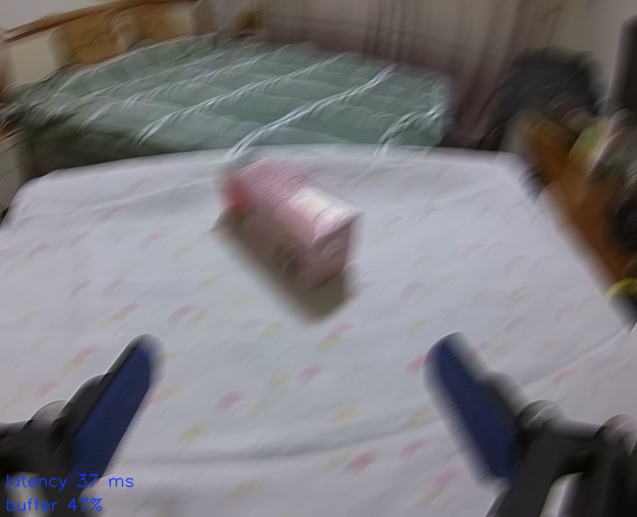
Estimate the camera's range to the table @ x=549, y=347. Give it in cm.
around 22.1 cm

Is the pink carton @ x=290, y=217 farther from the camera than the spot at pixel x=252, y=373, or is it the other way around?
the pink carton @ x=290, y=217

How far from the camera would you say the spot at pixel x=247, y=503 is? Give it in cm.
around 13.2 cm

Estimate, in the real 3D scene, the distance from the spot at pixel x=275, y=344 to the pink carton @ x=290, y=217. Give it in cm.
around 8.5 cm

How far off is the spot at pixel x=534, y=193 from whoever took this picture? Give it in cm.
around 37.8 cm

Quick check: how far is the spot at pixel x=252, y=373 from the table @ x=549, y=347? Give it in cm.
around 22.9 cm

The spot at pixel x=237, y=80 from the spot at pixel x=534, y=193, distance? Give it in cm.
around 137.8 cm

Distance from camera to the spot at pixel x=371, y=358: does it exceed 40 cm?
no

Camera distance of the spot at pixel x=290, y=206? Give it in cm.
around 23.2 cm

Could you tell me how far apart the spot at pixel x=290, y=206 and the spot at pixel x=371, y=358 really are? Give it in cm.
around 11.4 cm

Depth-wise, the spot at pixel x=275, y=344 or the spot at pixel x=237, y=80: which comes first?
the spot at pixel x=275, y=344

